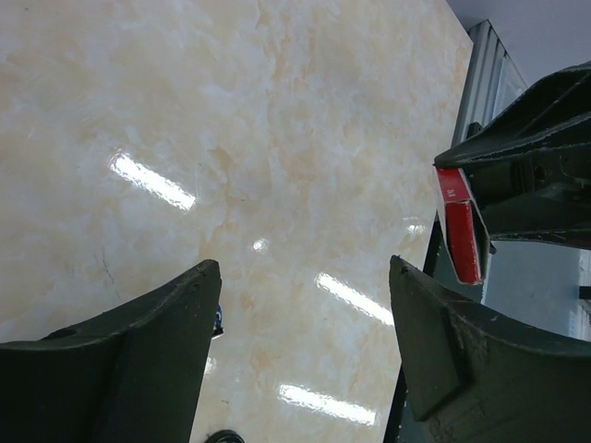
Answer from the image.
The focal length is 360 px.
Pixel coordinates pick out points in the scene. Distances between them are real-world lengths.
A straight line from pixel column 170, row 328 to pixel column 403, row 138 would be 15 in long.
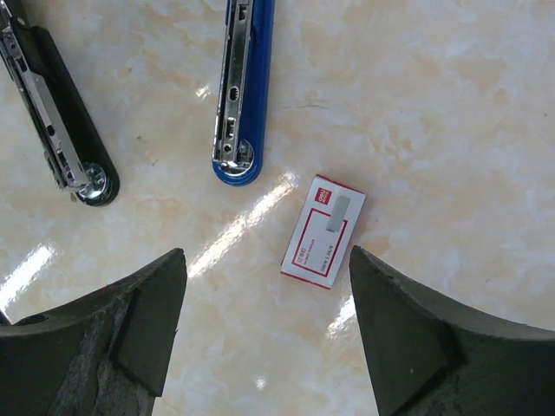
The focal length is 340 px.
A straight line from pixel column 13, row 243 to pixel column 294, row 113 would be 10 in long.
